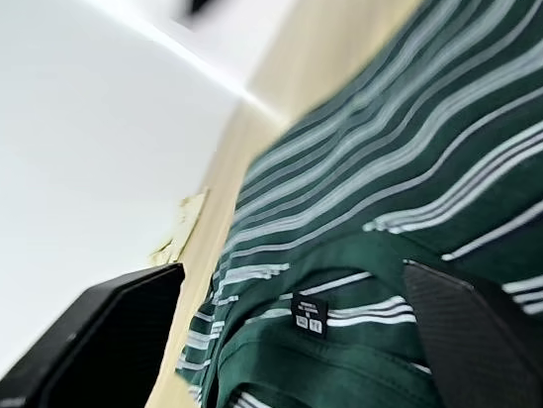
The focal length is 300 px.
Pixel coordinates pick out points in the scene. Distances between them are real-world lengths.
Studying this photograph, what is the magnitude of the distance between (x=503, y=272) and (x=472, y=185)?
0.04m

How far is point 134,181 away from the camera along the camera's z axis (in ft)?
2.23

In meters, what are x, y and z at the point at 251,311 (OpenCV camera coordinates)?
(-0.014, 0.074, 0.200)

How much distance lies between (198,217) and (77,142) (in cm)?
32.5

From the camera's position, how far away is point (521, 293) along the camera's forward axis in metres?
0.09

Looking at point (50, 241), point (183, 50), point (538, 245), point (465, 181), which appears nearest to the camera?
point (538, 245)

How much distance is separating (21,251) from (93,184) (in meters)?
0.17

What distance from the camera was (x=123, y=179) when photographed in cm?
67.2

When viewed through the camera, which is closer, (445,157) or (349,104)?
(445,157)

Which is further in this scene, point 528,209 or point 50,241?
point 50,241

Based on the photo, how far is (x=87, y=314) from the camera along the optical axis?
6.0cm

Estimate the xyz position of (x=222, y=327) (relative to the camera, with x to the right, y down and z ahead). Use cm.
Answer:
(-3.8, 9.5, 22.4)

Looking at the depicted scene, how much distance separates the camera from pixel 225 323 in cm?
22.3

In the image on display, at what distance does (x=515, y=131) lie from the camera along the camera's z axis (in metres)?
0.11

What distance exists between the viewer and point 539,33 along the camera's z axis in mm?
122

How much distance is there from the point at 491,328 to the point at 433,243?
0.233 ft

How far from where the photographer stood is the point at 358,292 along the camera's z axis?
13.7cm

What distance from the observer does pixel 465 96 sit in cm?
14.1

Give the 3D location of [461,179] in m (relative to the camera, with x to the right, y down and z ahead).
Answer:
(0.079, -0.010, 0.124)

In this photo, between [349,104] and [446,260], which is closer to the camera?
[446,260]

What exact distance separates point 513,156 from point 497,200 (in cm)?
1.7

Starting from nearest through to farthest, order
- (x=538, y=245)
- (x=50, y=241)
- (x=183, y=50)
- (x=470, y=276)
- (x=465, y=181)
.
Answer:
(x=470, y=276), (x=538, y=245), (x=465, y=181), (x=50, y=241), (x=183, y=50)

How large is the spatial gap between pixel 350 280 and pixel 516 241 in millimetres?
70
